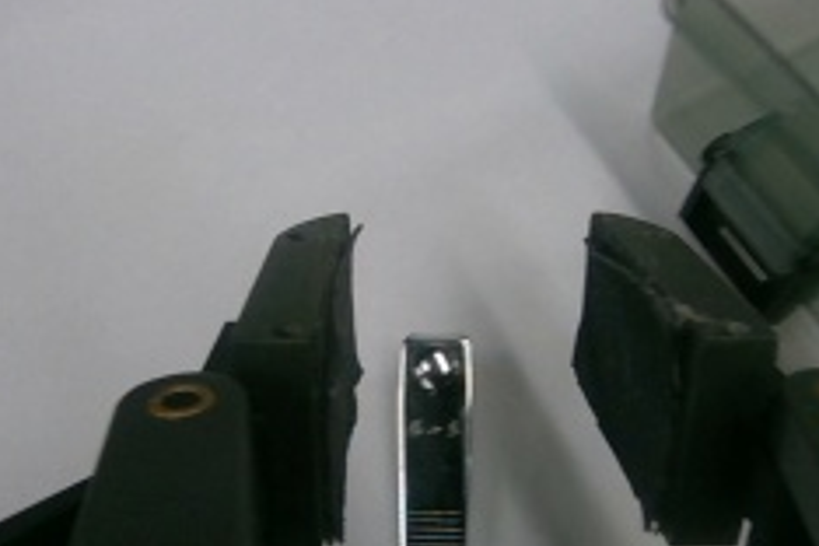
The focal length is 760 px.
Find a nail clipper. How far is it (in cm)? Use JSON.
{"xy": [432, 512], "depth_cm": 12.2}
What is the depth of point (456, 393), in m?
0.126
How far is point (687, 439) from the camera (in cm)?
7.8
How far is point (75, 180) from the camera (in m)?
0.165
